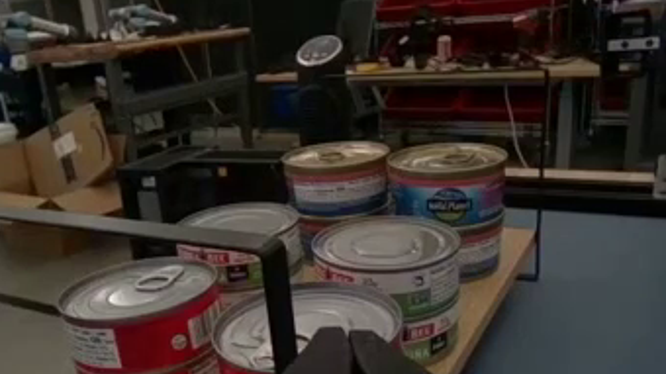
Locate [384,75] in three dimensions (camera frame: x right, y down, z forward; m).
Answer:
(0.238, -0.518, 3.085)

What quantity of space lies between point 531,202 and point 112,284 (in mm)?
541

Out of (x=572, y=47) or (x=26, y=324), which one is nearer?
(x=26, y=324)

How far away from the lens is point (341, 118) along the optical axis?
1646mm

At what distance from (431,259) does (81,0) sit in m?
5.426

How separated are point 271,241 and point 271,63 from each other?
474.5cm

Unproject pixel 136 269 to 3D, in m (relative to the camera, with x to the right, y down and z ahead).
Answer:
(-0.117, 0.049, 0.368)

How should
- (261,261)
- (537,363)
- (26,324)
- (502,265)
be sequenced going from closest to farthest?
(261,261) < (537,363) < (502,265) < (26,324)

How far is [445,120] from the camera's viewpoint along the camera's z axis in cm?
373.8

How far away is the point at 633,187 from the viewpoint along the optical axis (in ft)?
2.473

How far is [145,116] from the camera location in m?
4.015

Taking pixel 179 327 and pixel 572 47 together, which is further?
pixel 572 47

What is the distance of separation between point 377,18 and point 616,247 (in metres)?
3.318

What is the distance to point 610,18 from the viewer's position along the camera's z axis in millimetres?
577

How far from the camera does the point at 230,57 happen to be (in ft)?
15.459

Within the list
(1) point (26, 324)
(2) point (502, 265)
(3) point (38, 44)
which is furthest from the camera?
(3) point (38, 44)

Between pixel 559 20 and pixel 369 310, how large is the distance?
122.94 inches

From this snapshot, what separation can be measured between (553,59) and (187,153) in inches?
67.48

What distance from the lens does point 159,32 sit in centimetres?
440.0

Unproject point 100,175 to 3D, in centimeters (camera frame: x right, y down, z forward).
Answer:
(-128.5, -6.1, 345.8)

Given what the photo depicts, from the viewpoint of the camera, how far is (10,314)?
8.398 feet

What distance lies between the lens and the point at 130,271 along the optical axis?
36.5cm

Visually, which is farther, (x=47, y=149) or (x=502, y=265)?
(x=47, y=149)
